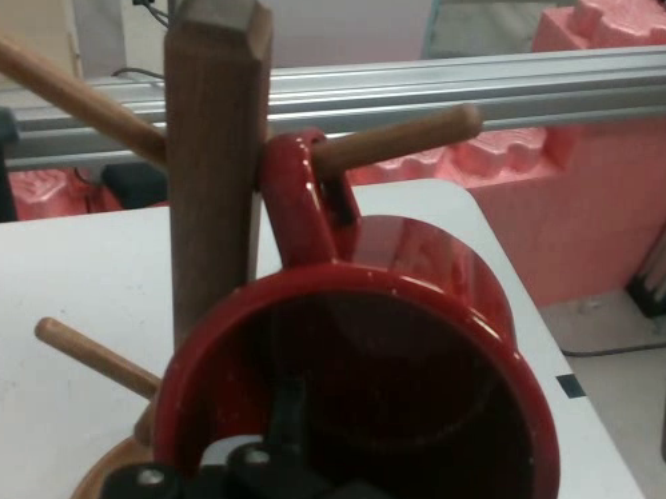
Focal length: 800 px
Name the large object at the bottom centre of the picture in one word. Mug
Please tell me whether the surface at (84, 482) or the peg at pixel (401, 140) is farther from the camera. The surface at (84, 482) is more distant.
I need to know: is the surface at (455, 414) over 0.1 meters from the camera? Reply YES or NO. YES.
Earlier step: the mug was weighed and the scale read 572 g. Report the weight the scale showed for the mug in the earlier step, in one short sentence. The scale read 572 g.
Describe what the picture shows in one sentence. A glossy red mug hangs by its handle from a peg of a wooden stand on a white table, with a metal rail and pink foam blocks behind it and part of a dark gripper at the bottom edge.
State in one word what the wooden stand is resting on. Table
